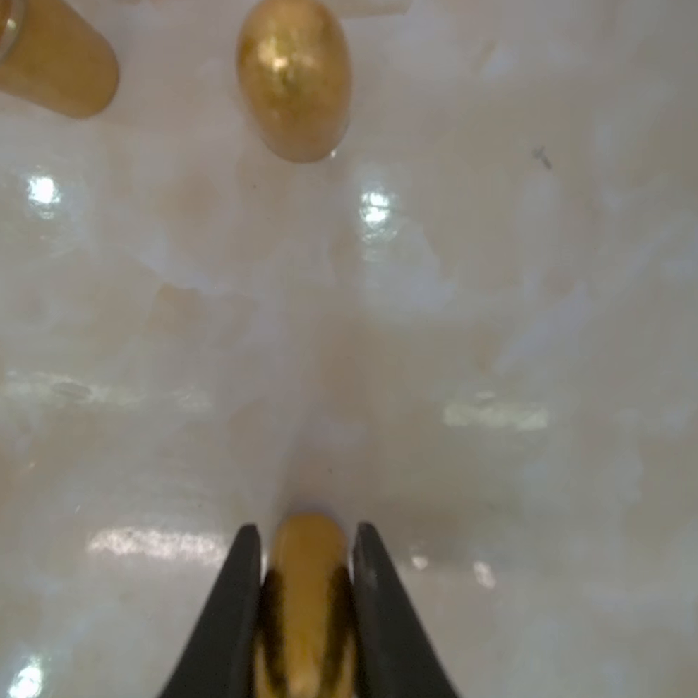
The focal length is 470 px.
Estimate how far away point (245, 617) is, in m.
0.072
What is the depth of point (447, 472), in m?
0.104
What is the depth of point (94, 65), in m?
0.090
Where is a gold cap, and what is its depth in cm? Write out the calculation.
Pixel: (306, 615)
Opposite edges: (262, 620), (353, 620)
Span in the image = 353 - 262 = 91 px
Real span ≈ 1.5 cm
Depth = focal length · real span / span in the image = 470 · 1.5 / 91 = 7.7 cm
